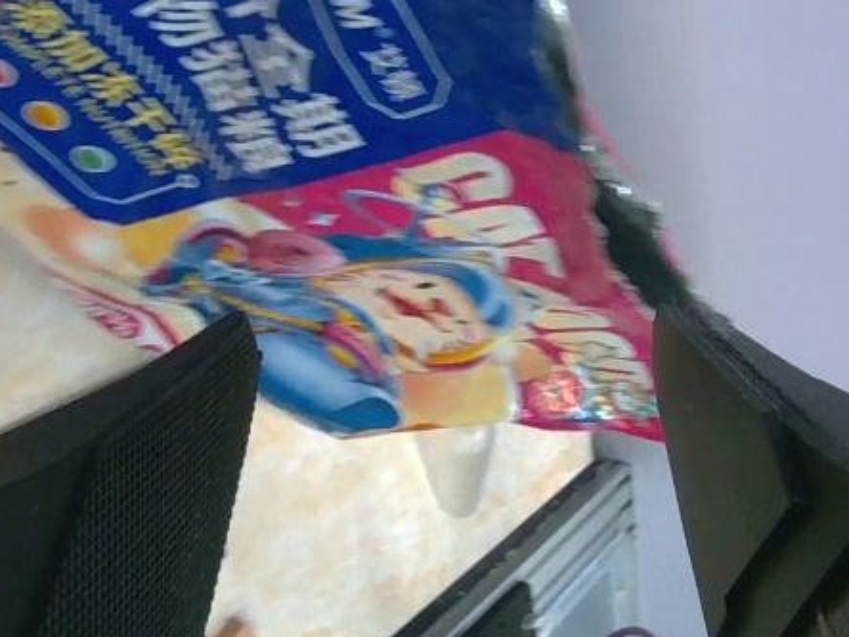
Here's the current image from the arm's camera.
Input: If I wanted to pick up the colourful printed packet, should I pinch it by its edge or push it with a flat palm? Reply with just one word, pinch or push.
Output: Pinch
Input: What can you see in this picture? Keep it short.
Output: Printed cat food bag, pale tabletop, whitish tapered object, black gripper fingers
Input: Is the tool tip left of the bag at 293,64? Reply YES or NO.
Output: NO.
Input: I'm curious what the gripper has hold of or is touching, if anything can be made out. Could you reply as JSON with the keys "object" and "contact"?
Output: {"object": "colourful printed bag", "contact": "appears to be between the fingers, but a firm grip can't be confirmed"}
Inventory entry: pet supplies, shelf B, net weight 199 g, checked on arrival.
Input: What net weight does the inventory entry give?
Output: 199 g
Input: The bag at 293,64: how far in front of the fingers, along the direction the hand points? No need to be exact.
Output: 9 cm.
